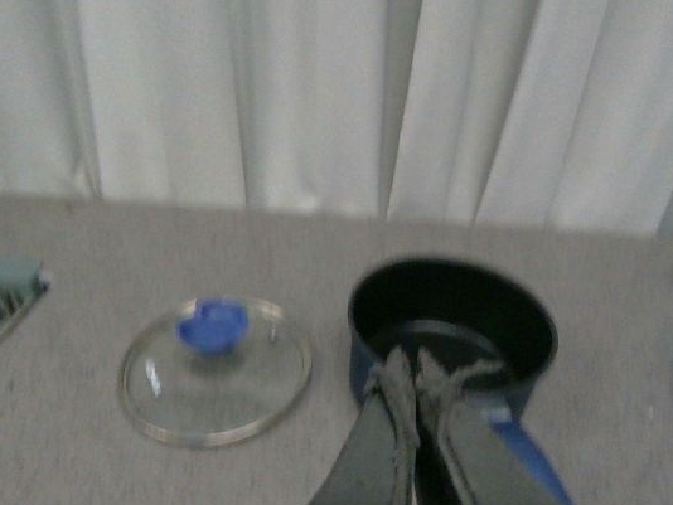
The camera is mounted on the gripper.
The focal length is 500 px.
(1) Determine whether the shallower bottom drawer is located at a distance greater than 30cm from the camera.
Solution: Can't see any shallower bottom drawer
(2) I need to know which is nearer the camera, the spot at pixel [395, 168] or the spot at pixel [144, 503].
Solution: The spot at pixel [144, 503]
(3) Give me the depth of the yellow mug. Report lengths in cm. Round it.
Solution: Not in view
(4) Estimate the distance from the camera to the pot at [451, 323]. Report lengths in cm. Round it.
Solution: 50cm
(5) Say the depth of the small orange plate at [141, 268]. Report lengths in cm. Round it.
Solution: Small orange plate not found
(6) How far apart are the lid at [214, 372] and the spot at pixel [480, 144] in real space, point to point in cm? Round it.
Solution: 43cm
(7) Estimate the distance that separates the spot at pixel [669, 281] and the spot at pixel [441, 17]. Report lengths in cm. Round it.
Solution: 42cm
